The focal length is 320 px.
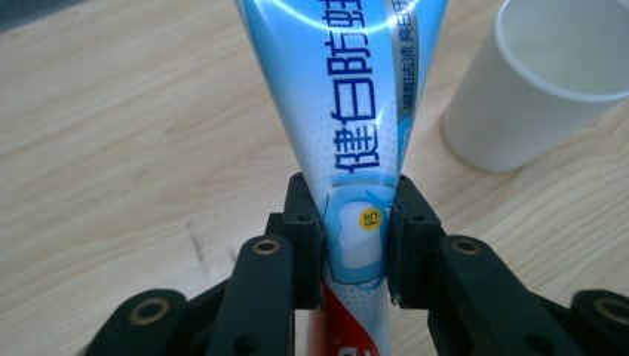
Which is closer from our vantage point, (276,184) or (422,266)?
(422,266)

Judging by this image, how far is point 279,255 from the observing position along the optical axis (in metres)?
0.069

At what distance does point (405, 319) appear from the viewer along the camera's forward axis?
20.1 centimetres

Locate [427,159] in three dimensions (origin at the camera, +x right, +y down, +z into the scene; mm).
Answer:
(85, -14, 242)

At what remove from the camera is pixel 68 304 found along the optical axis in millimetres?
210

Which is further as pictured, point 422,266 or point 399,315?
point 399,315

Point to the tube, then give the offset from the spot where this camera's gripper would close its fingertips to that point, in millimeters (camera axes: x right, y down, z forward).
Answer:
(356, 149), offset (1, -15, -33)

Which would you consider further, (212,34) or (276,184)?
(212,34)

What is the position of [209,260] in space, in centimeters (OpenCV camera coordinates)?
(-7.1, 5.6, 21.9)

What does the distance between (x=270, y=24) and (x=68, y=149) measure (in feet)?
0.852

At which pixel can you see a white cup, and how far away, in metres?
(542, 89), 0.144 metres

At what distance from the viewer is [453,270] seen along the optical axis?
6.3 centimetres

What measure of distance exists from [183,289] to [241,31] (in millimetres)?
226

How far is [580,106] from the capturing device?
0.479 feet

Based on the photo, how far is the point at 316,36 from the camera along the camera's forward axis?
0.249 feet

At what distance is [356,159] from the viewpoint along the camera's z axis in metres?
0.081

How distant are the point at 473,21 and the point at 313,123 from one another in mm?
288

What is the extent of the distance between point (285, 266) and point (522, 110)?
0.157m

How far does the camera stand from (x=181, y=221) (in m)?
0.230
